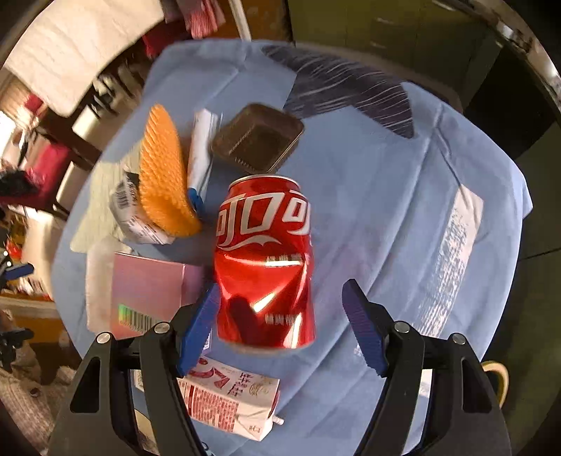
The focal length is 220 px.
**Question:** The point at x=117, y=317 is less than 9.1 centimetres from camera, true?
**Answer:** No

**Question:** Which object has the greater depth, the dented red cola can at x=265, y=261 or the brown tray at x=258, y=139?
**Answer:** The brown tray

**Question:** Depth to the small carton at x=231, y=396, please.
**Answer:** Approximately 11 centimetres

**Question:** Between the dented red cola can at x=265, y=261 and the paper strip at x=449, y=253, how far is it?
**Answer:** Approximately 17 centimetres

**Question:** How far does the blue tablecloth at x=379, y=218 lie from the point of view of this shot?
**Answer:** Approximately 17 centimetres

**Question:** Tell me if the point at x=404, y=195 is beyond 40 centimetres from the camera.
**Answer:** No

